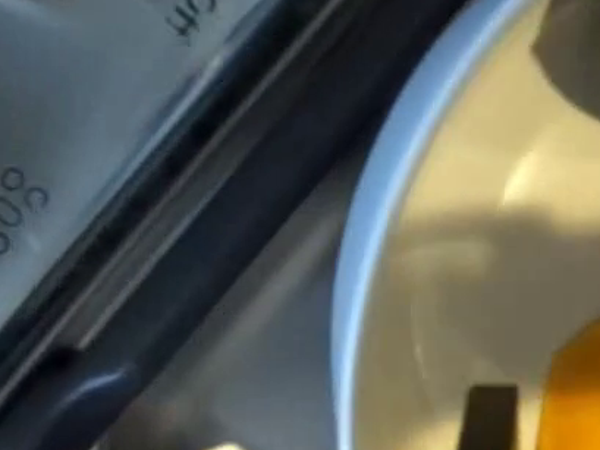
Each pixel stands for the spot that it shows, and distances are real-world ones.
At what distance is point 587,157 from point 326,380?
0.09 metres

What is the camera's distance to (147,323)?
0.23 meters

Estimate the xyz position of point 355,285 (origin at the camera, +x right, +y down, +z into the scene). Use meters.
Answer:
(0.008, 0.009, 0.158)

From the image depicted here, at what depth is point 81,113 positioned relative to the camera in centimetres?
22.9

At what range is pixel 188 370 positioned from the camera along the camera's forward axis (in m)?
0.28

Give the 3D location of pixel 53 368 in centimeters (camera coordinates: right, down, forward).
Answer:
(-4.9, 3.0, 23.6)

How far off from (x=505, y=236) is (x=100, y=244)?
0.08m

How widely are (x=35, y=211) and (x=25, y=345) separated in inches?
1.15

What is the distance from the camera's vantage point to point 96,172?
9.00 inches

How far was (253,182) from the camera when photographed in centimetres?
22.7

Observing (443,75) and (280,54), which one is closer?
(443,75)

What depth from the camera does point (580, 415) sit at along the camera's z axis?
22.7 centimetres

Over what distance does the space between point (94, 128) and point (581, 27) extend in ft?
0.32

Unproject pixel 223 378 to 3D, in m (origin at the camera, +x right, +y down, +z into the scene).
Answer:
(-0.018, 0.039, 0.279)

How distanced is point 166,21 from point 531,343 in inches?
3.89

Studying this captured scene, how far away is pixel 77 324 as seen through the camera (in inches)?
9.31

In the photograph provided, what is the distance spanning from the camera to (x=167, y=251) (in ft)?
0.76

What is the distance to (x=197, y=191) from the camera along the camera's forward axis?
23.4 centimetres

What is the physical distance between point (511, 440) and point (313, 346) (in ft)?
0.46
